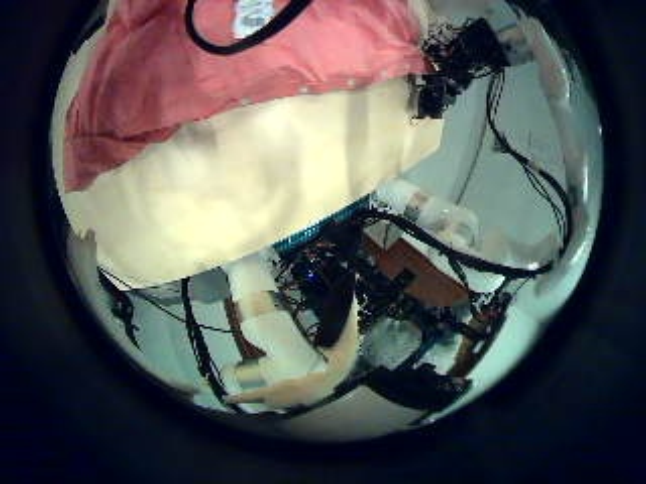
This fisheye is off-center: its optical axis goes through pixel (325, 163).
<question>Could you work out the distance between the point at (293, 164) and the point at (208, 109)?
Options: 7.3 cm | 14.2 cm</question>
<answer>14.2 cm</answer>
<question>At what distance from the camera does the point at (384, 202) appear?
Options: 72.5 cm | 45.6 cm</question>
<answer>45.6 cm</answer>
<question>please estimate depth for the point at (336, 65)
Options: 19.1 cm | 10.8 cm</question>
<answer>19.1 cm</answer>
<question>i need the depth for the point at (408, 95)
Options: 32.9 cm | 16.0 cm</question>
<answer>32.9 cm</answer>
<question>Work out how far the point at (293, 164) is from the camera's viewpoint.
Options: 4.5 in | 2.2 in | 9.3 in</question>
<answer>9.3 in</answer>
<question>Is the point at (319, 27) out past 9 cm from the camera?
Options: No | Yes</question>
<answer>Yes</answer>
